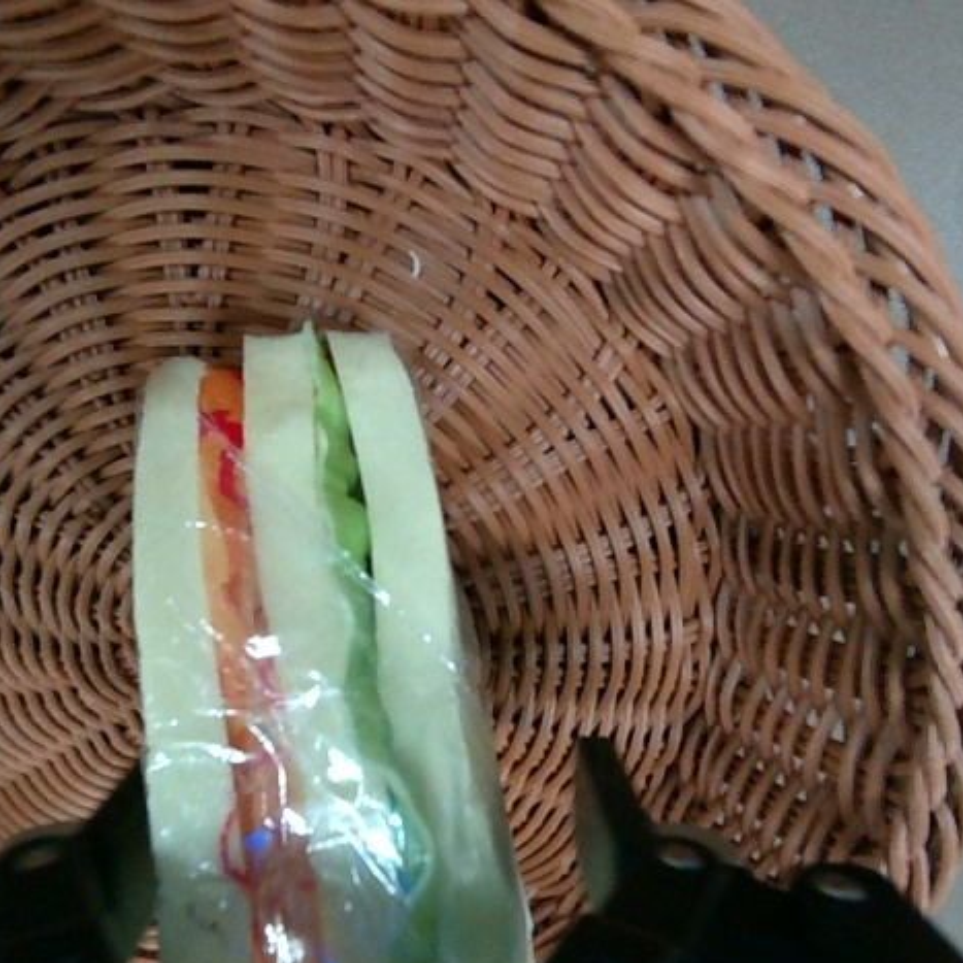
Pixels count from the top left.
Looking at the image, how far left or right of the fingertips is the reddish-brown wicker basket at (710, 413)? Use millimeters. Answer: right 63
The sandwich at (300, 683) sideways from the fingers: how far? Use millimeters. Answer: left 10
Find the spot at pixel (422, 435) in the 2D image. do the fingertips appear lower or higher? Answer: lower
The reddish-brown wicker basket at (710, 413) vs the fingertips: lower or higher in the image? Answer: higher
